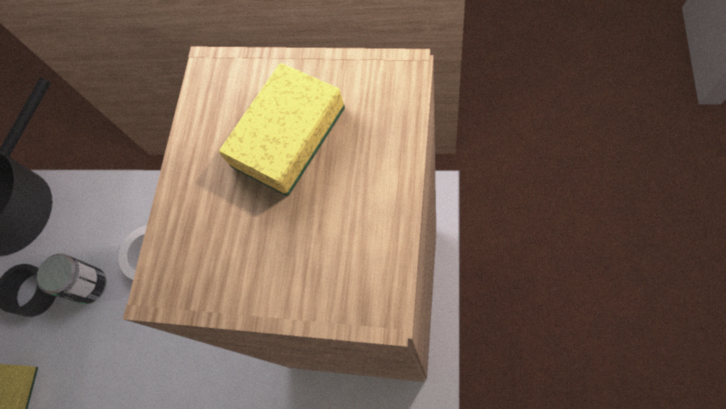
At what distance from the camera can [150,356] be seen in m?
1.027

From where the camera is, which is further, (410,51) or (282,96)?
(410,51)

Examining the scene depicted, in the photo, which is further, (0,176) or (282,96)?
(0,176)

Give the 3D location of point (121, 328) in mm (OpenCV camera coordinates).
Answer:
(-461, 236, 1053)

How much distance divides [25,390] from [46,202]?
0.375 metres

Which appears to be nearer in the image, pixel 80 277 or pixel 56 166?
pixel 80 277

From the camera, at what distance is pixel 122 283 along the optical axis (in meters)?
1.085

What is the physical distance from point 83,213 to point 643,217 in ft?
4.971

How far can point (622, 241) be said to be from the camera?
64.61 inches

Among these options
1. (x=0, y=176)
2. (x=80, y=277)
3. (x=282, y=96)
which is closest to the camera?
(x=282, y=96)

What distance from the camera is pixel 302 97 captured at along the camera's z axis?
487 mm

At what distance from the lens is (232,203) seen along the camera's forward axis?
0.495 metres

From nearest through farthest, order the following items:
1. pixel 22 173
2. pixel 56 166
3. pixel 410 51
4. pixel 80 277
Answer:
pixel 410 51 < pixel 80 277 < pixel 22 173 < pixel 56 166

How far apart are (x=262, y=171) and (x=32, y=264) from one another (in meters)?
0.898

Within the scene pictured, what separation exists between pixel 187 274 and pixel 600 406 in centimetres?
138.0

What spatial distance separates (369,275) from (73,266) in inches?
29.69

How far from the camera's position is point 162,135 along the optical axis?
1.815 metres

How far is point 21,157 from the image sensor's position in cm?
203.0

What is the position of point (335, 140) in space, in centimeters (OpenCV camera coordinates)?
(-2.6, -5.8, 50.3)

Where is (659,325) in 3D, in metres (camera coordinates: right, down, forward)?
(0.834, 0.338, 1.547)

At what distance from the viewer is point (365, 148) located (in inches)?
19.55

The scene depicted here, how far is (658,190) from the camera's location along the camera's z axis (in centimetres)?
168.1

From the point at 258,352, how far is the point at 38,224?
28.18 inches
